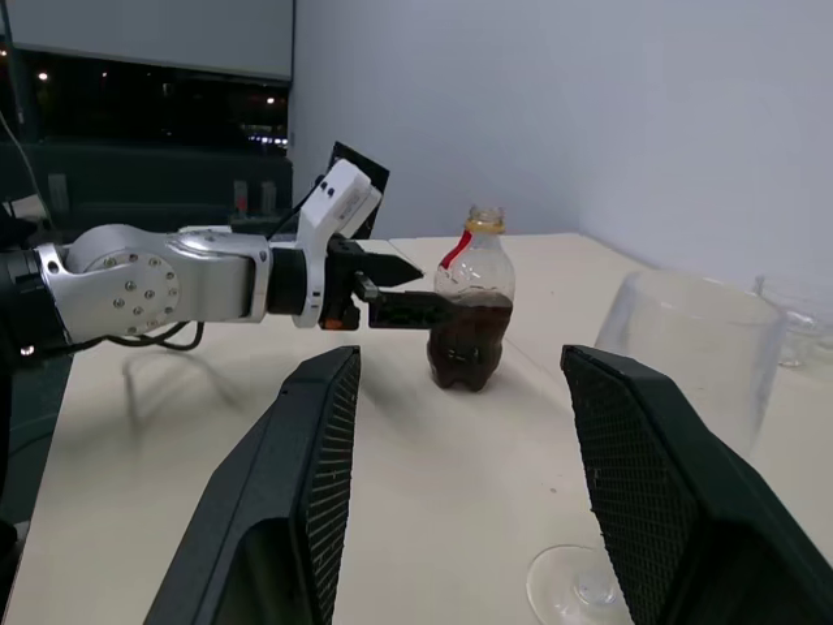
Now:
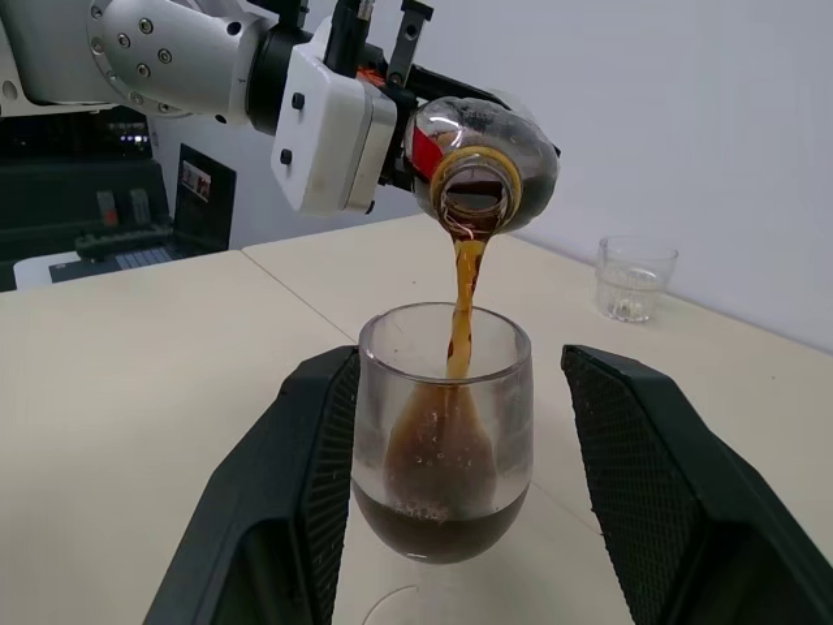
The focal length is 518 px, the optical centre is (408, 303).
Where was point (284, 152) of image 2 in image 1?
moved
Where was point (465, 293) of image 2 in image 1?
moved
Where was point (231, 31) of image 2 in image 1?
moved
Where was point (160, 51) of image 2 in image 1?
moved
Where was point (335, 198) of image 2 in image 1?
moved
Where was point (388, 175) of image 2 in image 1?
moved
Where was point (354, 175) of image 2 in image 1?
moved
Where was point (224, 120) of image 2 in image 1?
moved
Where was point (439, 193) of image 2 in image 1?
moved
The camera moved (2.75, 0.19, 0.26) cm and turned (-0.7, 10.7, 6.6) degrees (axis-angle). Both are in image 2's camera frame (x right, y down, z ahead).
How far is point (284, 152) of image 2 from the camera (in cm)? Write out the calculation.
Same point in image 1: it moved, so can't triangulate
Estimated depth ≈ 18.3 cm
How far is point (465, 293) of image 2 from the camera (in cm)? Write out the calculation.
Same point in image 1: it moved, so can't triangulate
Estimated depth ≈ 17.1 cm
